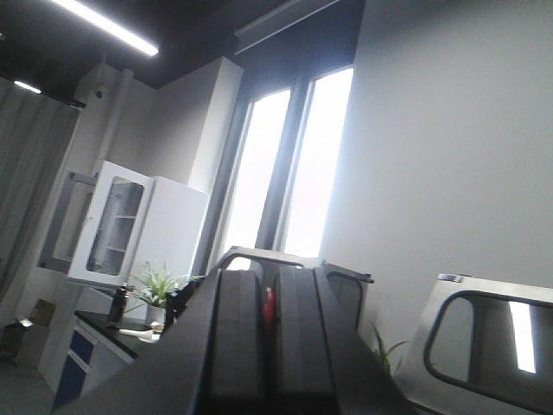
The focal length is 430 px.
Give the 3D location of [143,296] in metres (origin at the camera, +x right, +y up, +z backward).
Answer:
(-0.784, -0.686, -2.727)

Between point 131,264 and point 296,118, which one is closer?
point 131,264

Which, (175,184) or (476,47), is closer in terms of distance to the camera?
(476,47)

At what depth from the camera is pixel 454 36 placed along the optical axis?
205.6cm

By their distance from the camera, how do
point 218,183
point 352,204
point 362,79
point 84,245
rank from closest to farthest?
point 352,204
point 362,79
point 84,245
point 218,183

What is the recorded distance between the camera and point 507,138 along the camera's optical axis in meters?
1.71

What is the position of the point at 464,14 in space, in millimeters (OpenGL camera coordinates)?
(940, 830, -2053)

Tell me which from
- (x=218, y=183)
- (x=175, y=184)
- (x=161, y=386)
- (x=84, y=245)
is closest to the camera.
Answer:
(x=161, y=386)

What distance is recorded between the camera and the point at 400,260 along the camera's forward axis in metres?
1.90

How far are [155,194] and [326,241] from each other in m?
1.39

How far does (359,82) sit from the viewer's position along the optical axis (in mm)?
2445

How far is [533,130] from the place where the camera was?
164.5cm

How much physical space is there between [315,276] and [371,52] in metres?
2.55

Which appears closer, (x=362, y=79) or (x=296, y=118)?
(x=362, y=79)

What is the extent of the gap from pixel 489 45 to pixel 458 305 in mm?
1297

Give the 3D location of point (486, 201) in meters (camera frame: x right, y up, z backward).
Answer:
(0.865, -0.054, -1.701)

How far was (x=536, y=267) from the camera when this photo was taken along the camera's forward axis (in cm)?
150.1

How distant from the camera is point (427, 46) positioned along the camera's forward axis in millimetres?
2158

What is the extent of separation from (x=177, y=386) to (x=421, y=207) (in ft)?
6.46

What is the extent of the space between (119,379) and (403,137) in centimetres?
215.7

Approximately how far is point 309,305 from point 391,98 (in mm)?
2279

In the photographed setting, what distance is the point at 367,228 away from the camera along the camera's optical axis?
6.858 ft

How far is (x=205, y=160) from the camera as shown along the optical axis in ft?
12.74
